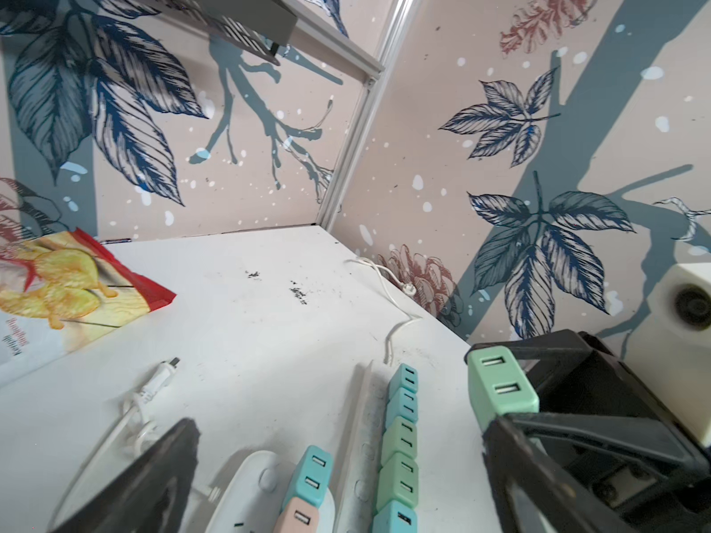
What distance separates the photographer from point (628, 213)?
0.546 meters

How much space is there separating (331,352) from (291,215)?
17.83 inches

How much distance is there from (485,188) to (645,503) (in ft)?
1.921

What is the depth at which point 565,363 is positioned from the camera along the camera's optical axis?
20.8 centimetres

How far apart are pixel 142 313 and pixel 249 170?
0.378 metres

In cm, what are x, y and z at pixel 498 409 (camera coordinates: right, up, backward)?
(7.3, -6.9, -16.0)

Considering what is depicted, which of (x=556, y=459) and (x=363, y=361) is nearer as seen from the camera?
(x=556, y=459)

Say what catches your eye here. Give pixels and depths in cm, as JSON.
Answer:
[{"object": "long white strip", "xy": [353, 475], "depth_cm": 31.4}, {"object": "plug", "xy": [501, 387], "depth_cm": 17.0}]

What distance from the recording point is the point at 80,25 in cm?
34.7

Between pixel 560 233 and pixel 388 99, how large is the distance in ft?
1.607

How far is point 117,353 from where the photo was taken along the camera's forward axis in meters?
0.336

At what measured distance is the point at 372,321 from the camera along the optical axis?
0.605 meters

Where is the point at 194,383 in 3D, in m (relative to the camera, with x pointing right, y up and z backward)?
(-0.192, -0.129, -0.348)

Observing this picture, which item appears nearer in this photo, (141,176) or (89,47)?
(89,47)

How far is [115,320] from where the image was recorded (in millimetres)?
345

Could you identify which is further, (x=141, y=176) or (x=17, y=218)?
(x=141, y=176)

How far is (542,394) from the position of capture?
222 millimetres

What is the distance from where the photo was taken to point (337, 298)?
0.620m
